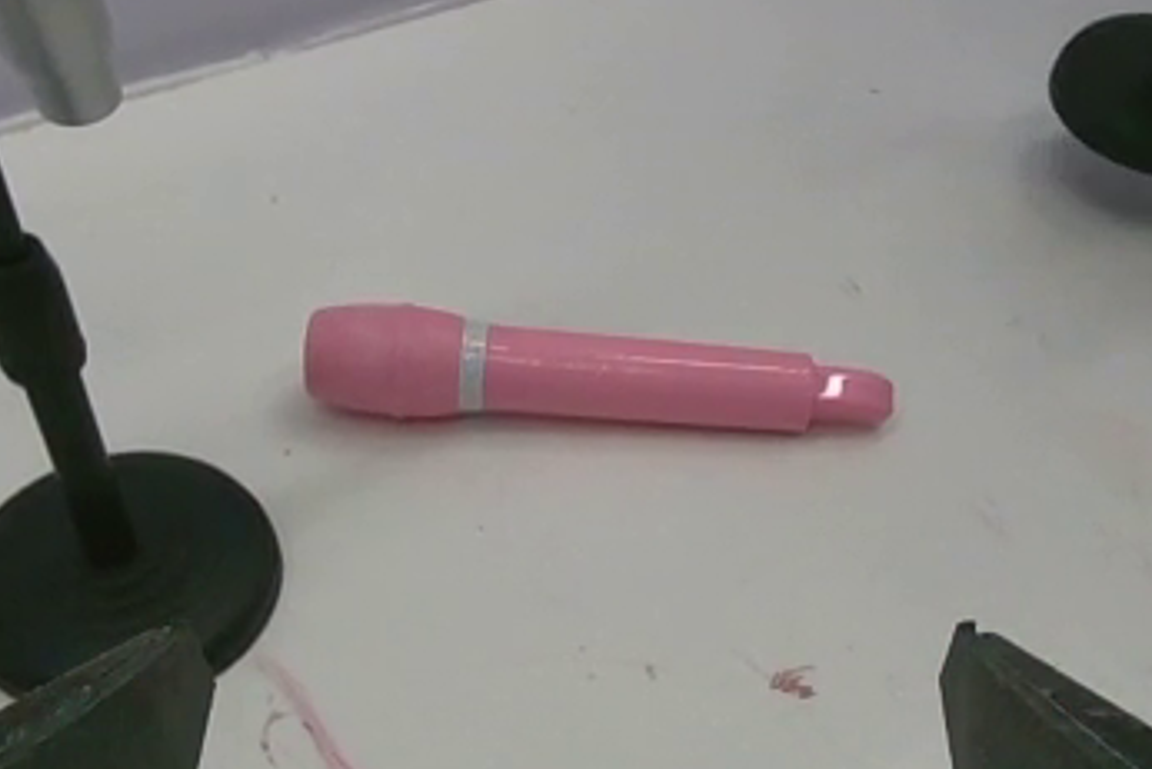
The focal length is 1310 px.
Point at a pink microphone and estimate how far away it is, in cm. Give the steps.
Position in the image: (401, 361)
Opposite edges: (304, 359), (886, 380)
Span in pixels = √((886 - 304)² + (380 - 359)²) = 582 px
Physical span ≈ 23.2 cm
Distance = focal length · physical span / span in pixels = 1310 · 23.2 / 582 = 52.2 cm
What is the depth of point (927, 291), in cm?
61.1
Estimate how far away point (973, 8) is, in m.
0.80
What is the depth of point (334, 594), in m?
0.47
